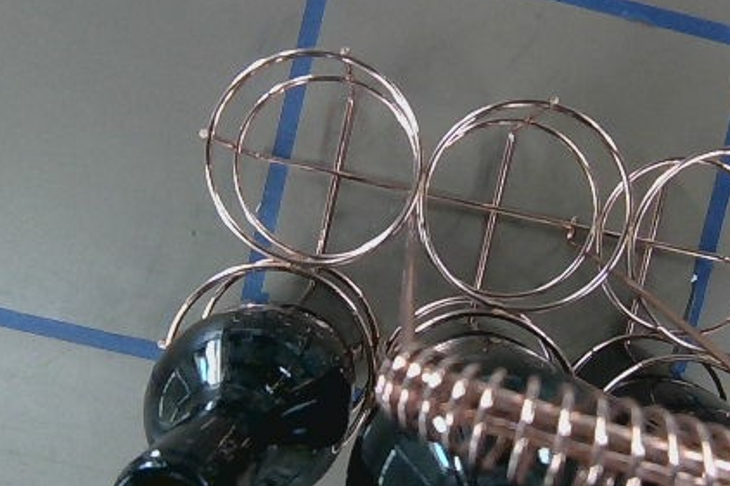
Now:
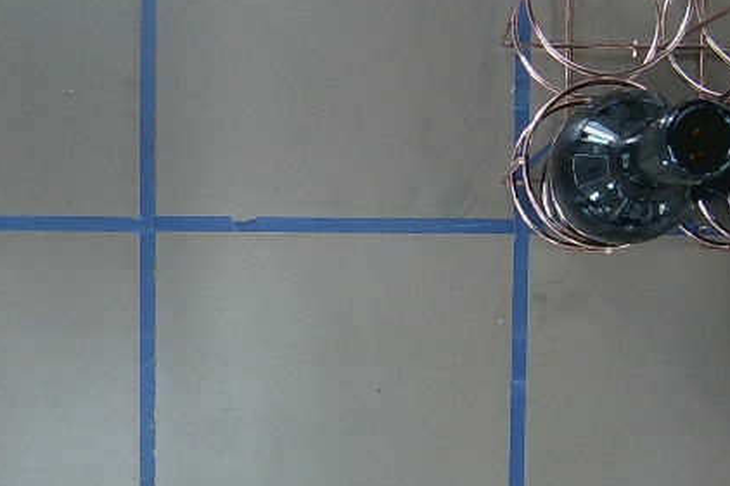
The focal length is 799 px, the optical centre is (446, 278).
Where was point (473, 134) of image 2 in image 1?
[199, 250]
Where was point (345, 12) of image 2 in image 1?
[74, 72]
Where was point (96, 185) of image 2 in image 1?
out of view
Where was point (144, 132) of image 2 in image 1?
out of view
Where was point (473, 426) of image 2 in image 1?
out of view
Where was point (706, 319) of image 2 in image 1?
out of view
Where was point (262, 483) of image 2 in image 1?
out of view
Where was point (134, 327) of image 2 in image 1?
out of view
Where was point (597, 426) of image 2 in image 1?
out of view
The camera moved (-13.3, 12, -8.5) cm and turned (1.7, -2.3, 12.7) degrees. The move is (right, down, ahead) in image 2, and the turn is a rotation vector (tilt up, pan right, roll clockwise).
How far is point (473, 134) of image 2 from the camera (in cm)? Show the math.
Same point in image 1: (199, 250)
Lens distortion: small
Without the rotation = (199, 250) rotated by (-1.7, 2.3, -12.7) degrees = (236, 325)
Parallax in x = 236 - 473 = -237 px
Pixels from centre = 236 - 446 = -210 px
Depth = (focal length * move right - pixels from centre * move ahead) / parallax = (799 * (-13.3) - (-210) * (-8.5)) / (-237) = (-10626.7 - 1785) / (-237) = -12411.7 / (-237) = 52.4 cm
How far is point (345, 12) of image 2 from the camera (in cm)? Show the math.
Same point in image 1: (74, 72)
Lens distortion: small
Without the rotation = (74, 72) rotated by (-1.7, 2.3, -12.7) degrees = (82, 181)
Parallax in x = 82 - 345 = -263 px
Pixels from centre = 82 - 446 = -364 px
Depth = (focal length * move right - pixels from centre * move ahead) / parallax = (799 * (-13.3) - (-364) * (-8.5)) / (-263) = (-10626.7 - 3094) / (-263) = -13720.7 / (-263) = 52.2 cm
